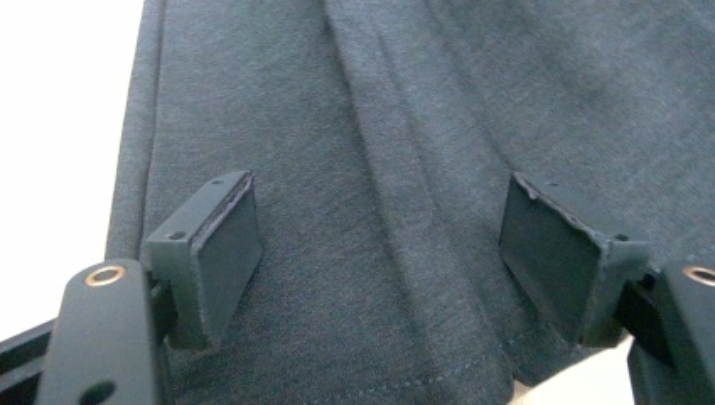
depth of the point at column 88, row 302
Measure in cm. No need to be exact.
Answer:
Close to 6 centimetres.
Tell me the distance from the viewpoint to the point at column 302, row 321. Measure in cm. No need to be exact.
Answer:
Around 11 centimetres.
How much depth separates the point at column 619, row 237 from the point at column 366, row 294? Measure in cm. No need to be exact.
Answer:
Estimated 4 centimetres.
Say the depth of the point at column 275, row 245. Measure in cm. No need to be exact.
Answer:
About 13 centimetres from the camera.
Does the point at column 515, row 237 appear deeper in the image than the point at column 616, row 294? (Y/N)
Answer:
Y
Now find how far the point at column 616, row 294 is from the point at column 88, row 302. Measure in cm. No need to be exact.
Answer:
Just about 10 centimetres.
